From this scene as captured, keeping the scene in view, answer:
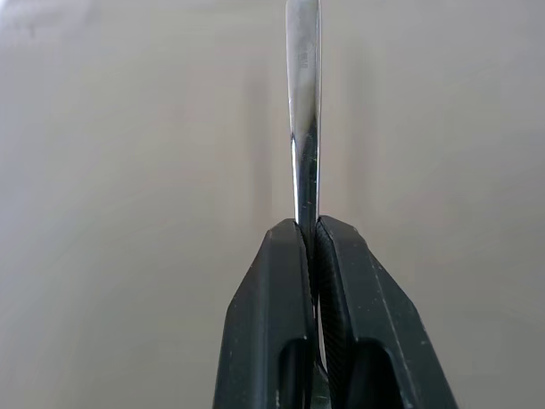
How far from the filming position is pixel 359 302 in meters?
0.062

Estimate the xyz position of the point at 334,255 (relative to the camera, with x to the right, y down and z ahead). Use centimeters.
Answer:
(1.3, 1.0, 7.2)

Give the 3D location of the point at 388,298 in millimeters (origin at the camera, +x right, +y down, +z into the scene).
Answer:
(21, 17, 64)

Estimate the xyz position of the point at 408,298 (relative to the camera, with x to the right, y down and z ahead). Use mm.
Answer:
(25, 18, 65)

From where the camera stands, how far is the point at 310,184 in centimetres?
9.7

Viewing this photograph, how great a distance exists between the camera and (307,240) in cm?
8.7

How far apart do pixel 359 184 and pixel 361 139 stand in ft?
0.066

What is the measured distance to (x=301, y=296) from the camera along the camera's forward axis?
65 millimetres

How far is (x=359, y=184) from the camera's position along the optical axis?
12.6 cm

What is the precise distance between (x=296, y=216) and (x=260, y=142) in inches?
2.23

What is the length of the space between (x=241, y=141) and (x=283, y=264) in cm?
8.2

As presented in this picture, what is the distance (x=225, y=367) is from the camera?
0.184ft

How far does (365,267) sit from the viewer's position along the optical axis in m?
0.069

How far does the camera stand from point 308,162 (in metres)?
0.099

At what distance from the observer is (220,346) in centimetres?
6.0
